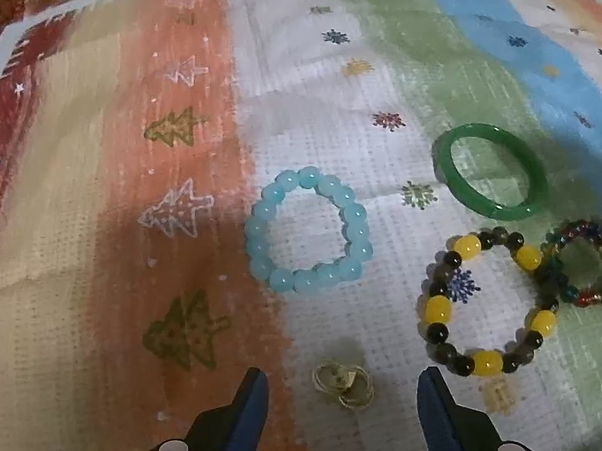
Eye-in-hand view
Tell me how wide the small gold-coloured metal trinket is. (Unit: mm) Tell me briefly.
roughly 18 mm
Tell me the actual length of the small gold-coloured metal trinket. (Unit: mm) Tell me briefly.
About 25 mm.
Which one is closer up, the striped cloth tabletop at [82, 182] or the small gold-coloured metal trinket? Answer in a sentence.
The small gold-coloured metal trinket is closest.
